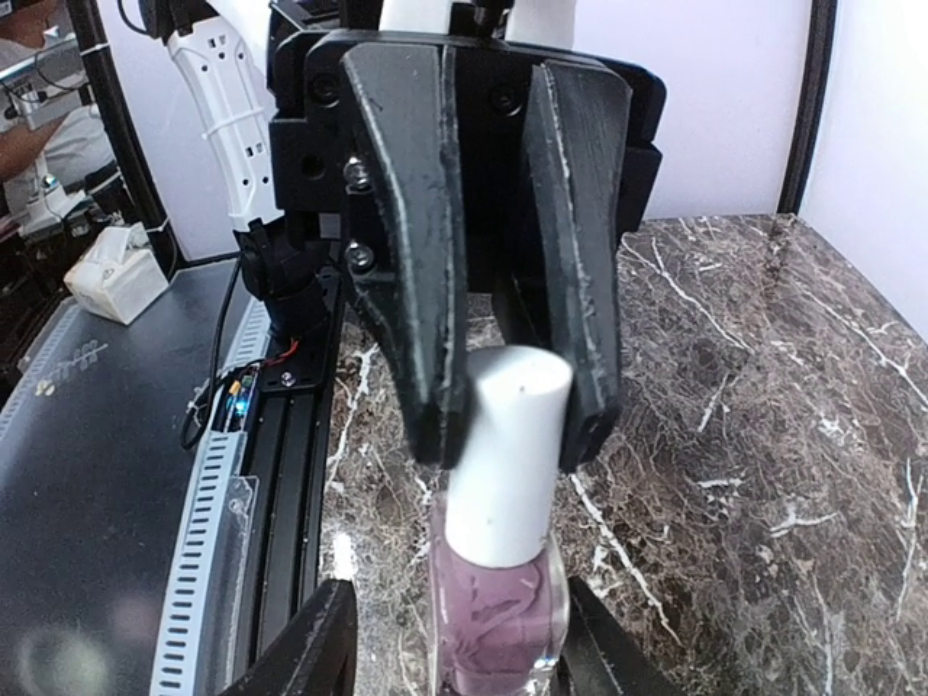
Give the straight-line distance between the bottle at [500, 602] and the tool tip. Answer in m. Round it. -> 0.03
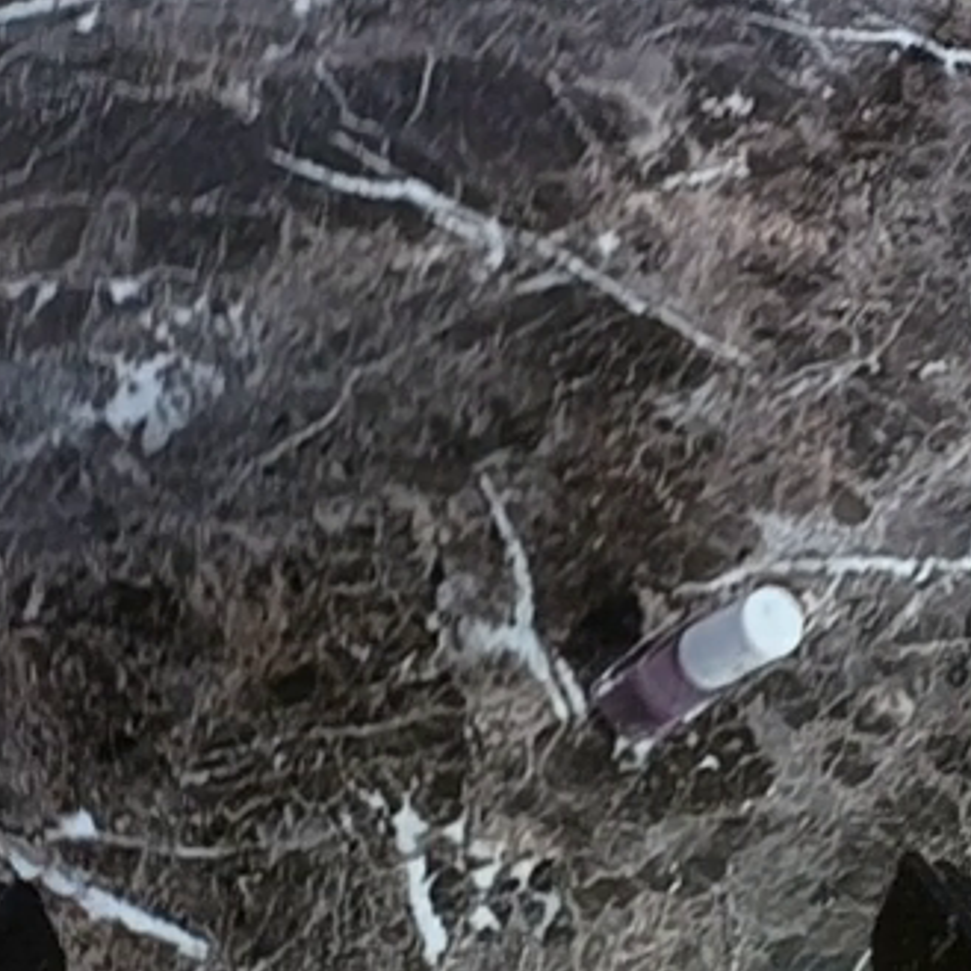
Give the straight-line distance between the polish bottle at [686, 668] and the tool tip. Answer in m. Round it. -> 0.14
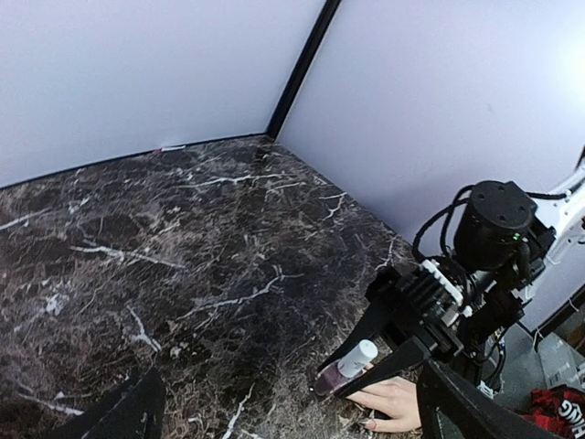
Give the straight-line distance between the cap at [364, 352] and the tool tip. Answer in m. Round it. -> 0.12
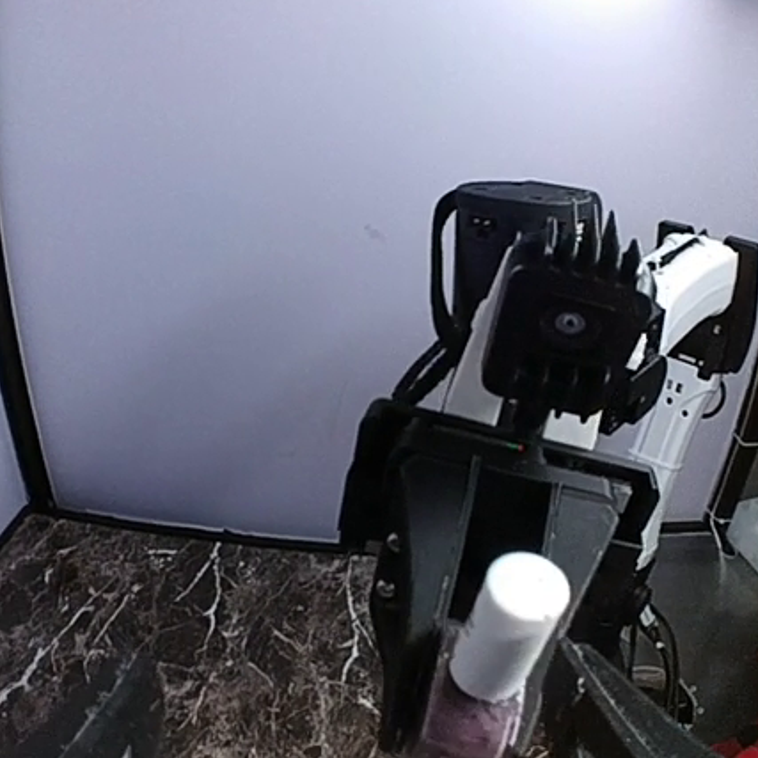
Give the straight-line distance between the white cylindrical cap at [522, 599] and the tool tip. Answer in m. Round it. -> 0.03
